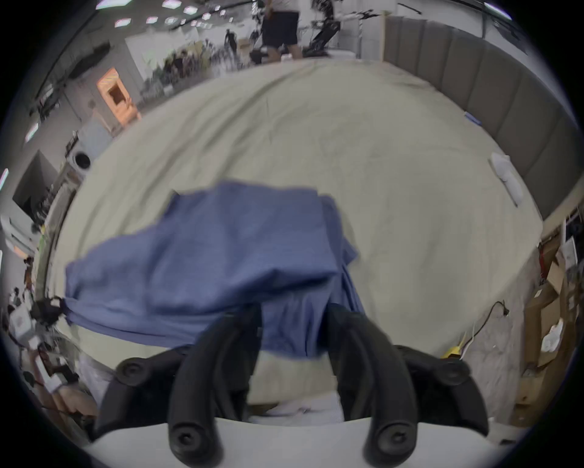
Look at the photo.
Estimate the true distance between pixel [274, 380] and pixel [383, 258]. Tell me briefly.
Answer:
The distance separating pixel [274, 380] and pixel [383, 258] is roughly 15.5 cm.
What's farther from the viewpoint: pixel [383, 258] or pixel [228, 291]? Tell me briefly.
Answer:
As for pixel [383, 258] and pixel [228, 291], the farther away is pixel [383, 258].
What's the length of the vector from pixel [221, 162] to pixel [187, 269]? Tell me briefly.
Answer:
Measured point to point, pixel [221, 162] and pixel [187, 269] are 17.4 cm apart.
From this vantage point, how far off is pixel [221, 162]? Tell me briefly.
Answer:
The distance from the camera to pixel [221, 162] is 23.6 cm.
